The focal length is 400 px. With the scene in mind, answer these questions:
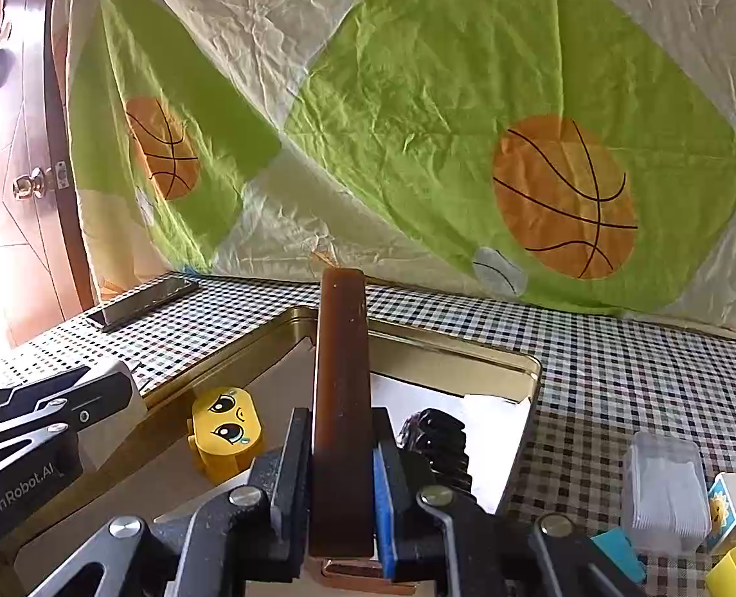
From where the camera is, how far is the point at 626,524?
5.95 inches

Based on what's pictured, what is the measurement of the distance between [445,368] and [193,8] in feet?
1.711

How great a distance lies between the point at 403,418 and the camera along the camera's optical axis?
0.839 ft

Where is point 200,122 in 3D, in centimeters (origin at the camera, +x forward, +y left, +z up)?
(45.0, 21.5, 23.6)

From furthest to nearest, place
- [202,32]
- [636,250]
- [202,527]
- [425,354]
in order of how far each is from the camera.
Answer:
[202,32] > [636,250] > [425,354] > [202,527]

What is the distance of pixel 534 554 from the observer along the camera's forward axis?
0.200 feet

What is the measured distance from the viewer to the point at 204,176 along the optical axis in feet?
1.586

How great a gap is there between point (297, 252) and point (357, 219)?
94 mm

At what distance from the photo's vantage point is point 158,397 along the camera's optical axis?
0.212m

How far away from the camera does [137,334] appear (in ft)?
1.283

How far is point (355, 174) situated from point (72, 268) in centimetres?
59.6

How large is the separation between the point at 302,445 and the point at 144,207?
0.581 m

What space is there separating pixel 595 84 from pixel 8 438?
0.464 meters

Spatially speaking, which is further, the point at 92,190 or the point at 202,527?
the point at 92,190

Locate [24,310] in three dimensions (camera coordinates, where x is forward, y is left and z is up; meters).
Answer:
(0.777, 0.935, -0.019)

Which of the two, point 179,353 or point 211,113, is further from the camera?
point 211,113

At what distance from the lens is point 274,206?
1.563 ft

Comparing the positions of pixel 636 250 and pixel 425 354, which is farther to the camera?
pixel 636 250

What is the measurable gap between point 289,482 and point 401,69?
0.383 metres

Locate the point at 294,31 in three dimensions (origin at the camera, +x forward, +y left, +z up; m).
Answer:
(0.360, 0.075, 0.298)

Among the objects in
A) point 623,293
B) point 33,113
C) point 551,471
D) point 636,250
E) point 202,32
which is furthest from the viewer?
point 33,113

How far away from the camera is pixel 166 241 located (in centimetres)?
54.5

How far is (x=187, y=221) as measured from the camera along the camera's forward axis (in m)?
0.502
